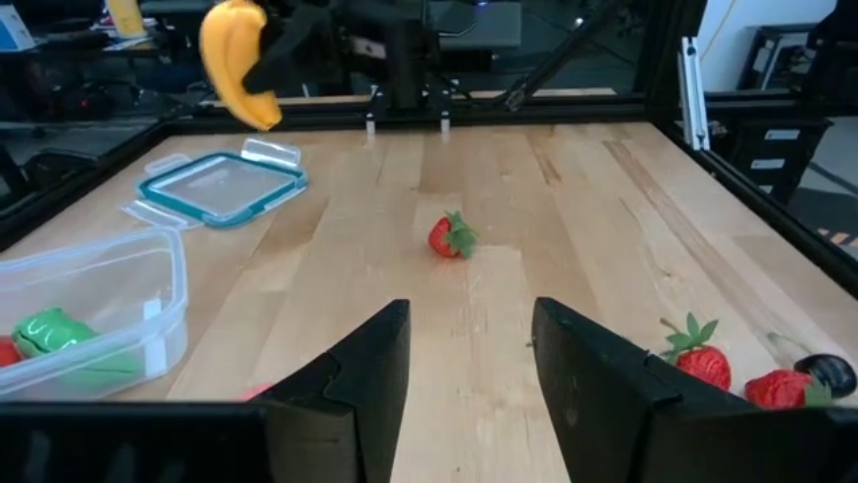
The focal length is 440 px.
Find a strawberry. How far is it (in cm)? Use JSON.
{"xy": [451, 235], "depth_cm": 35.7}
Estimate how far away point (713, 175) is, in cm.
49.3
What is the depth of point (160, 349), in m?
0.26
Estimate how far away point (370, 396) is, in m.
0.07
